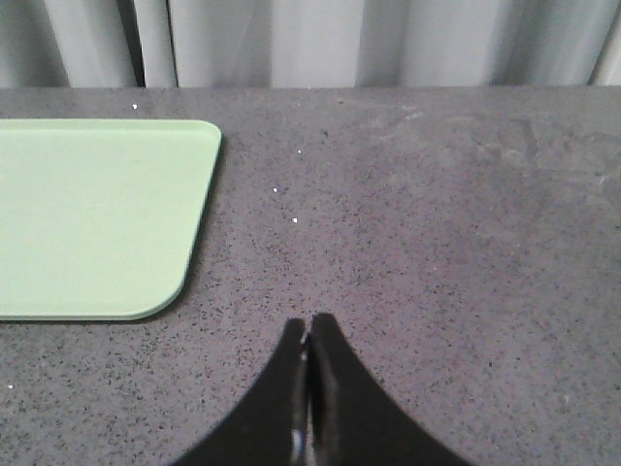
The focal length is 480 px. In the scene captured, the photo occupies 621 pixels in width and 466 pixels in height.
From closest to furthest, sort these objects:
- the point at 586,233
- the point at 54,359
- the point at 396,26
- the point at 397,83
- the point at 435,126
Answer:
1. the point at 54,359
2. the point at 586,233
3. the point at 435,126
4. the point at 396,26
5. the point at 397,83

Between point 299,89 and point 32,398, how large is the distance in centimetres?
44.6

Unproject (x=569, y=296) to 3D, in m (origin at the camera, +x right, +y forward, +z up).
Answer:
(0.195, 0.359, -0.056)

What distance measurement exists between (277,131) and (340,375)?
0.469 meters

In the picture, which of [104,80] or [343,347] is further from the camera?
[104,80]

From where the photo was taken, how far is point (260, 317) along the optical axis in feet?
1.130

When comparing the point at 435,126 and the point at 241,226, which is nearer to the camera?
the point at 241,226

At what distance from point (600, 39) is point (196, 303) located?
1.854ft

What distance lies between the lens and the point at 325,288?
1.196 ft

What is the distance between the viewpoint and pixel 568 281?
371 mm

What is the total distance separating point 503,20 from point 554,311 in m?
0.378

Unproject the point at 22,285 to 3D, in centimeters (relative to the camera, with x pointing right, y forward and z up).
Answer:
(-21.4, 36.2, -4.8)

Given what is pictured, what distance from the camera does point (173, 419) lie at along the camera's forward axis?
0.952 ft

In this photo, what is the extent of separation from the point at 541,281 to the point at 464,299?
0.216ft

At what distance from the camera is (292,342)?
0.098 meters

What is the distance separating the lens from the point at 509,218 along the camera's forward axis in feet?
1.390

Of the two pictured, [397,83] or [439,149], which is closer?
[439,149]

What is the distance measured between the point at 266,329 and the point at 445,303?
0.133m

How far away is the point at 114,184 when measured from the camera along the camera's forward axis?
0.454m

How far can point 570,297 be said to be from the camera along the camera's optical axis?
35.9 cm

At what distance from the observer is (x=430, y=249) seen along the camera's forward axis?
39.5 cm

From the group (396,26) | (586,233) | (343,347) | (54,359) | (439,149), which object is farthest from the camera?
(396,26)

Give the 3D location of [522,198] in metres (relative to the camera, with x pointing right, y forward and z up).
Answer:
(0.198, 0.444, 0.021)
